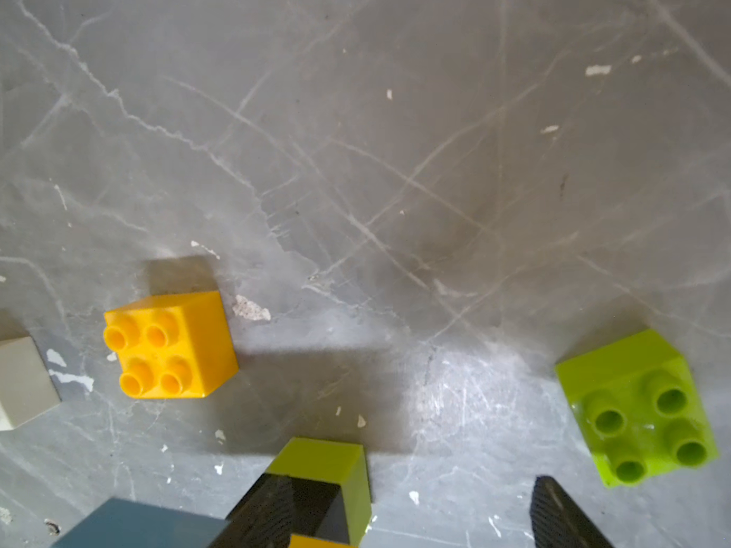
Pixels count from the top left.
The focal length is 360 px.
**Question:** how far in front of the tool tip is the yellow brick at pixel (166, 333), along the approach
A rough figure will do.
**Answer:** 0.04 m

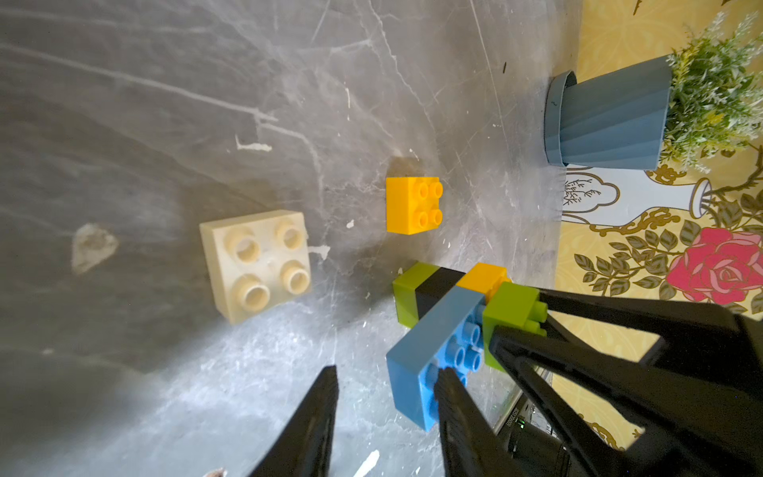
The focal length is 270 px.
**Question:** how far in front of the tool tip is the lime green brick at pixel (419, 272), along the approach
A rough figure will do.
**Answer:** 0.09 m

